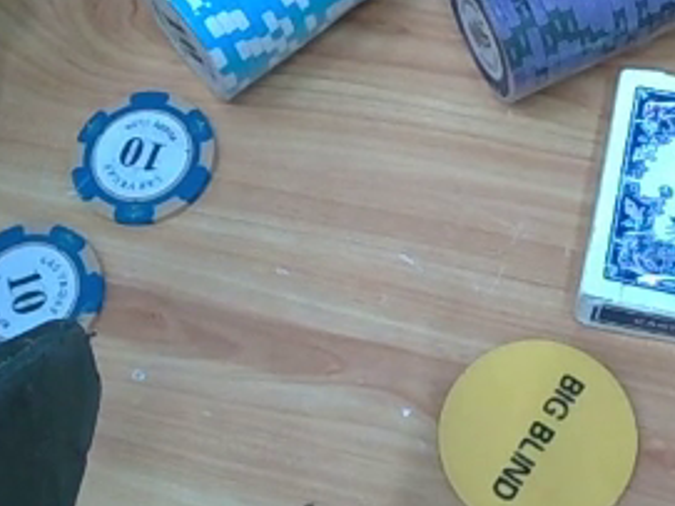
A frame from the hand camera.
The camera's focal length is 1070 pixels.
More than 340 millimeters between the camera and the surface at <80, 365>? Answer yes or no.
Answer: No
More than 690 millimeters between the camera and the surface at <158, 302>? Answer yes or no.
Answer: No
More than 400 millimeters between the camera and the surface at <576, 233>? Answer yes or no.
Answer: No
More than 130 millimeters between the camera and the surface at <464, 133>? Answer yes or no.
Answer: Yes
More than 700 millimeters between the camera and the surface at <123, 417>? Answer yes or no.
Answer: No
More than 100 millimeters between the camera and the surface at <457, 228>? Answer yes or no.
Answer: Yes
